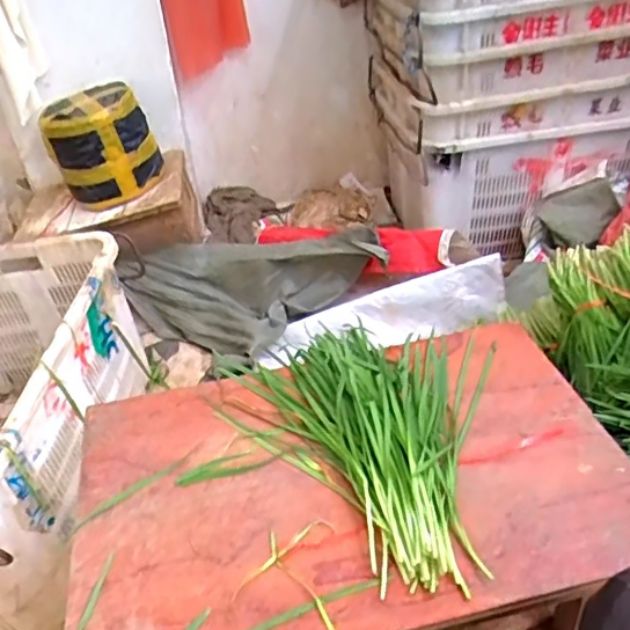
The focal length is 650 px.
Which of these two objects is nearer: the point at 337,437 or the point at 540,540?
the point at 540,540

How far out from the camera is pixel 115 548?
0.668m

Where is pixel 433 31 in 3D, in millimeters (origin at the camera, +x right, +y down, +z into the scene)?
(276, -660, 1505)

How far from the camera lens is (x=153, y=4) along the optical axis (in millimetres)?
1645

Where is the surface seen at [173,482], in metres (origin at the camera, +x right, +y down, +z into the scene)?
(-0.159, 0.188, 0.724)

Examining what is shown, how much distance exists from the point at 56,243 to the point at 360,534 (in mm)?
950

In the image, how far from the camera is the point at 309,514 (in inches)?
26.87

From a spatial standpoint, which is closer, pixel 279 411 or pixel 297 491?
pixel 297 491

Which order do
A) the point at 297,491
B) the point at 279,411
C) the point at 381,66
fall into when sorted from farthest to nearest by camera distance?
the point at 381,66, the point at 279,411, the point at 297,491

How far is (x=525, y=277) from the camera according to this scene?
1432 millimetres

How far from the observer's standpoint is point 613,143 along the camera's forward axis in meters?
1.547

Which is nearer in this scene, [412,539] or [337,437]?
[412,539]

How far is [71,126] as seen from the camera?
1.459m

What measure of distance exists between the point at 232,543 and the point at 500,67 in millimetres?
1300

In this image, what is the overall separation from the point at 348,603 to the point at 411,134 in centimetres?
123.0

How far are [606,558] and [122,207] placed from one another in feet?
4.226

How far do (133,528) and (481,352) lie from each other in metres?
0.502

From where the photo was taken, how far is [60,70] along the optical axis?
173.1 cm

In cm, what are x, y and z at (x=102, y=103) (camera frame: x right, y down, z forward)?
(-49.2, -48.9, 149.4)

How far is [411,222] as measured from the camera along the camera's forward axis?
2092 millimetres

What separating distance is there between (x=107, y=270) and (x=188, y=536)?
652 mm

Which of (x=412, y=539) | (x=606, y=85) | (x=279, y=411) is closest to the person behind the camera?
(x=412, y=539)

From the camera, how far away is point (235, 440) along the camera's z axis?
2.553 feet
